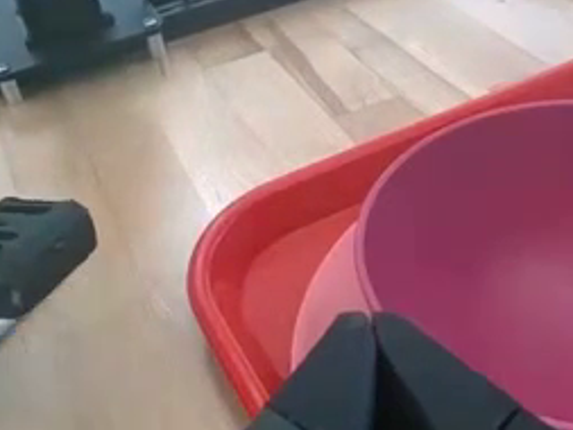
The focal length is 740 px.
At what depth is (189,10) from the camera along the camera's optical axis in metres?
0.559

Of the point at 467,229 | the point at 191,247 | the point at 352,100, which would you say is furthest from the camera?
the point at 352,100

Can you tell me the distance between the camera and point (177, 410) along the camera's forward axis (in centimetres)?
30.1

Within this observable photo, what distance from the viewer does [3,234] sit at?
0.257m

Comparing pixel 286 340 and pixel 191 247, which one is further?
pixel 191 247

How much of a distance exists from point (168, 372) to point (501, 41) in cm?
32.5

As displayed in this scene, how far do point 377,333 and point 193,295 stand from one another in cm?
23.4

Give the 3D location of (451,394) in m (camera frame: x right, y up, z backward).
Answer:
(0.017, -0.019, -0.076)

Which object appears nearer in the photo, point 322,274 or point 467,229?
point 467,229

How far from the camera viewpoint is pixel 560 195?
11.53 inches

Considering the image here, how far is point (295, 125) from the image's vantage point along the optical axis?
454 millimetres

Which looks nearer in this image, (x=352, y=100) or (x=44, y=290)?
(x=44, y=290)

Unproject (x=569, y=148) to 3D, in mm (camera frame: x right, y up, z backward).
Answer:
(112, 26, -290)

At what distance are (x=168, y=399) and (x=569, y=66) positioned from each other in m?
0.290

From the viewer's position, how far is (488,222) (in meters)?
0.289

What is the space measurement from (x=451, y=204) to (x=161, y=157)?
0.710 feet

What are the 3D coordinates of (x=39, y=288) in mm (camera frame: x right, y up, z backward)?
(-81, -24, -245)

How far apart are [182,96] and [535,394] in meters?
0.322

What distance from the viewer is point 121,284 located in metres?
0.366

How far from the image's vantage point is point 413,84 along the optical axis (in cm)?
47.3

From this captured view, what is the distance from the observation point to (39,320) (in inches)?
13.92

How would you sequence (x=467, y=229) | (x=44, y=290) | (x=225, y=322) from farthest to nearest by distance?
1. (x=225, y=322)
2. (x=467, y=229)
3. (x=44, y=290)
